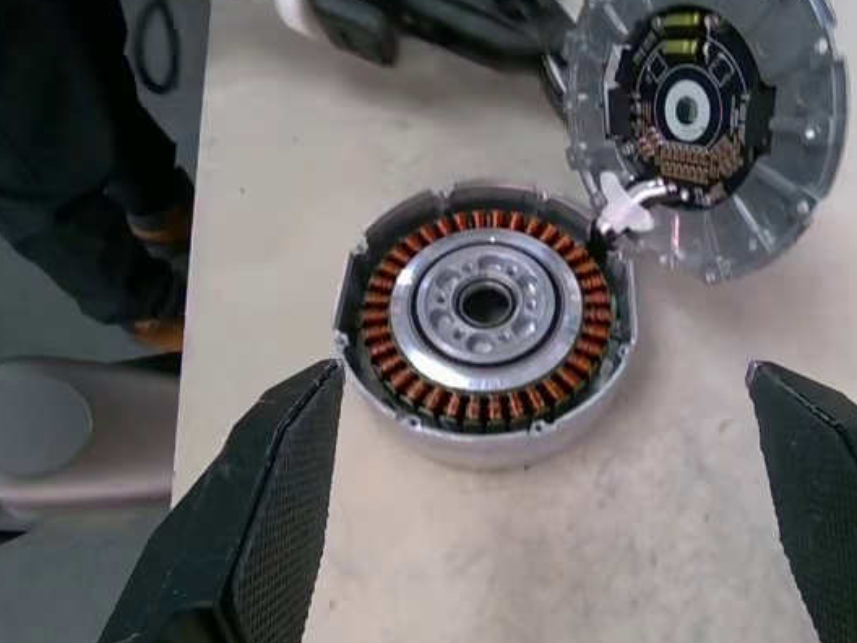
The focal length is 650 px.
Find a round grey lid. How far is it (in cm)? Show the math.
Position in the image: (28, 419)
Edge pixels: (30, 374), (30, 476)
Size in the image = 476 - 374 = 102 px
Real size ≈ 5.0 cm
Distance from the camera = focal length × real size / size in the image = 650 × 5.0 / 102 = 31.9 cm
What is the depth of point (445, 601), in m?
0.17
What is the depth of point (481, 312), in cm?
18.8
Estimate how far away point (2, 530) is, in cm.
30.9
